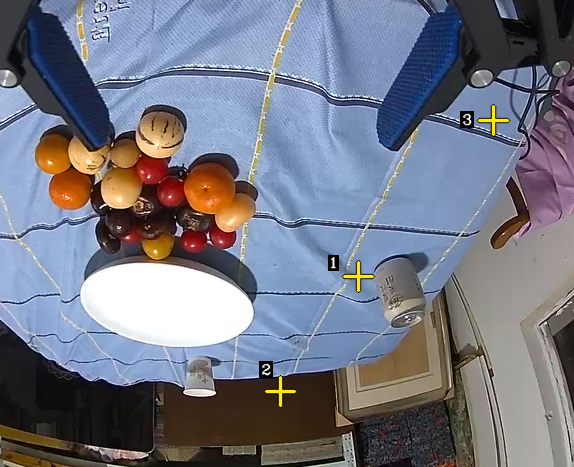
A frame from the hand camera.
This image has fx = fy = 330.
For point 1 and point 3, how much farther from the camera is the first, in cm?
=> about 20.1 centimetres
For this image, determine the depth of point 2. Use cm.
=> about 144.1 centimetres
